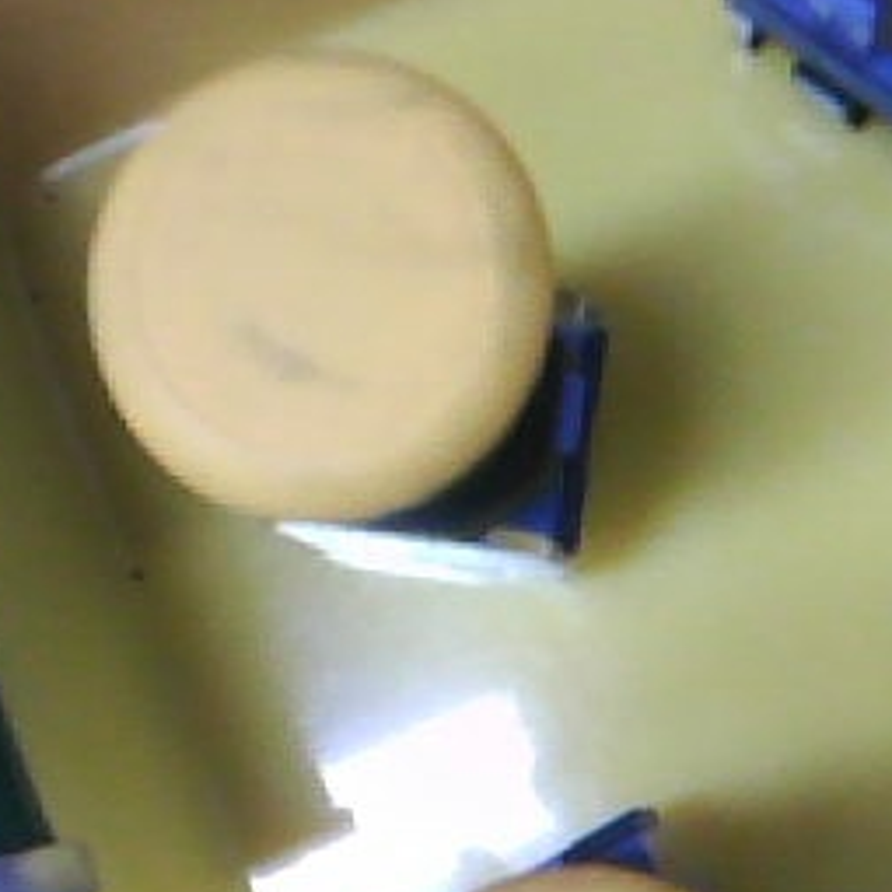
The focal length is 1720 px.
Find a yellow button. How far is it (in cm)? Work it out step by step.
Location: (316, 260)
Edges: (320, 54), (320, 519)
Apparent span = 519 − 54 = 465 px
Real span ≈ 3.8 cm
Depth = focal length × real span ÷ apparent span = 1720 × 3.8 ÷ 465 = 14.1 cm
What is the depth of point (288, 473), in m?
0.140
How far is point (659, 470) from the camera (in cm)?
21.3
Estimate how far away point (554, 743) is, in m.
0.211
